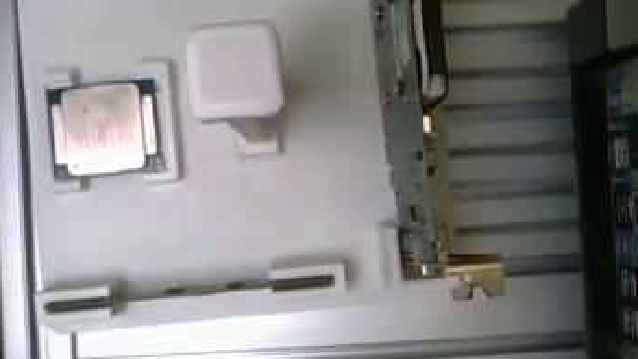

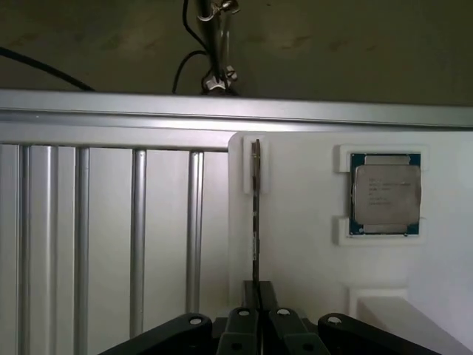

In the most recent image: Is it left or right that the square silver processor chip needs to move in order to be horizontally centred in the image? left
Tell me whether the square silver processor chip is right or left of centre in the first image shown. left
